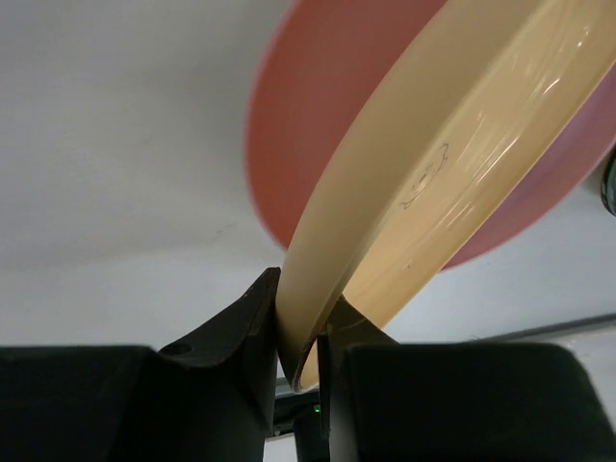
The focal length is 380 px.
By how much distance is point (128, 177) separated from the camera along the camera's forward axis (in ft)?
0.661

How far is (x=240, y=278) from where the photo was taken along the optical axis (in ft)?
0.890

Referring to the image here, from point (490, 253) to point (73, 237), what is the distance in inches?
11.53

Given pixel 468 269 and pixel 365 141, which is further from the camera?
pixel 468 269

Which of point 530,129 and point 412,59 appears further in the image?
point 530,129

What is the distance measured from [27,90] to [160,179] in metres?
0.068

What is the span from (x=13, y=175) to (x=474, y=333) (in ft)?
1.305

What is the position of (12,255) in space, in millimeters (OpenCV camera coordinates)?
(-180, 12, 226)

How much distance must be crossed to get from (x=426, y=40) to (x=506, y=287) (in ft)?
1.042

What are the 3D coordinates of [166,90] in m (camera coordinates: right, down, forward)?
(-0.067, -0.067, 0.173)

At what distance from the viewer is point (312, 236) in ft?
0.265

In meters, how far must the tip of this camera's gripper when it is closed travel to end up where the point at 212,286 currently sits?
0.141

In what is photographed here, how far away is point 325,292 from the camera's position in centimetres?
8.2

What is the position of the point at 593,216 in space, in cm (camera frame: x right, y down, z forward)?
(21.5, -1.6, 28.3)

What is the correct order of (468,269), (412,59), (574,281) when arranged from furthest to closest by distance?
(574,281) → (468,269) → (412,59)

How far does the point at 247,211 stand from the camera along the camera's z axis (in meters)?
0.230

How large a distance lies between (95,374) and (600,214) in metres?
0.347

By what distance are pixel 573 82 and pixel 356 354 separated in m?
0.193

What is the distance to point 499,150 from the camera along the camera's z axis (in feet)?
0.631

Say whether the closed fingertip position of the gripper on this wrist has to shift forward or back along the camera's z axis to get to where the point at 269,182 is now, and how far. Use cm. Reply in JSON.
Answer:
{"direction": "forward", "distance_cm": 3.3}

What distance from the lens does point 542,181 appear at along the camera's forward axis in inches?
8.75

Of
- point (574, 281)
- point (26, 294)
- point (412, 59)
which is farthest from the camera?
point (574, 281)

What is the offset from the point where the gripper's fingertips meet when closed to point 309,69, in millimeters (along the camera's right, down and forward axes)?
(5, -90, 16)

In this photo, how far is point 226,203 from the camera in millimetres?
223

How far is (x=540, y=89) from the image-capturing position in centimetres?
16.9

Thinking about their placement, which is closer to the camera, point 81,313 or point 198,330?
point 198,330

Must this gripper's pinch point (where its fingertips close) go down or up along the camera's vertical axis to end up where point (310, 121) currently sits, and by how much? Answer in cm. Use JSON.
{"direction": "up", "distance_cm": 7.1}
